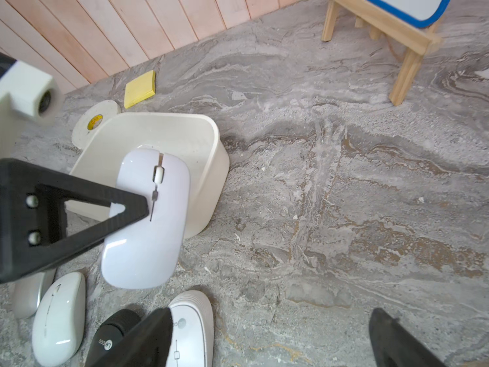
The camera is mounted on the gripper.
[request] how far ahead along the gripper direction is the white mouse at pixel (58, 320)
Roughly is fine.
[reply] ~5 in
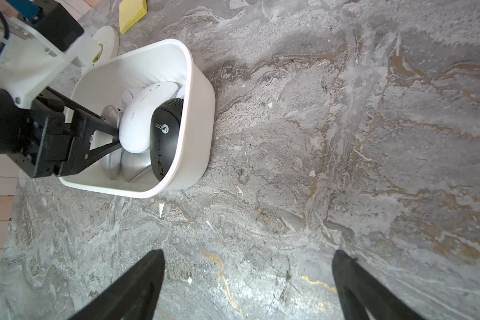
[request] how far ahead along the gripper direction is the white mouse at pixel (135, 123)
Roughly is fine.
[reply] ~6 in
